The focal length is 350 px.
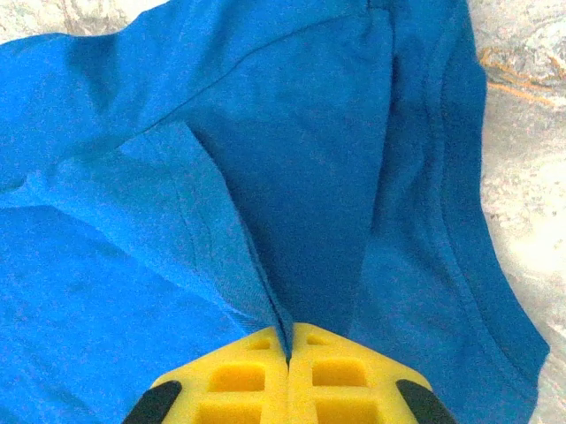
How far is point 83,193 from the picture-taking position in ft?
0.565

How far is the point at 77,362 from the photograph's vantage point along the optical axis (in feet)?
0.843

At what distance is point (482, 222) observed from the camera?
0.496ft

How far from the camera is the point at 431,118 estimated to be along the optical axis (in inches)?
5.94

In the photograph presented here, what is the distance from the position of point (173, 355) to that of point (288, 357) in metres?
0.180

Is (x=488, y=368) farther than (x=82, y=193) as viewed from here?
No

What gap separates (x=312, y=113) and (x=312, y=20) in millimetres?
43

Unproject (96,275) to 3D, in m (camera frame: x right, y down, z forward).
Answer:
(-0.131, 0.044, 0.240)

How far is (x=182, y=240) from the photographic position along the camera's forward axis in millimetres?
148

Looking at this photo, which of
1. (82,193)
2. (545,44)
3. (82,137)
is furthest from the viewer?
(82,137)

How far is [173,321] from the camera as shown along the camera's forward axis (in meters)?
0.222

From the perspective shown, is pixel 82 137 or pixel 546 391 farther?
pixel 82 137

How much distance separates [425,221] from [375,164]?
34mm

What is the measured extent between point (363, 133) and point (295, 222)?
5.2 centimetres

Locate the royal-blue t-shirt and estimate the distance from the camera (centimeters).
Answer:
(177, 133), 18.3 centimeters

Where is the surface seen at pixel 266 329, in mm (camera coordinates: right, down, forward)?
(-4, 30, 87)

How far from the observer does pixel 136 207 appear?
6.27 inches

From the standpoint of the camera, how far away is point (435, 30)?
0.146 m
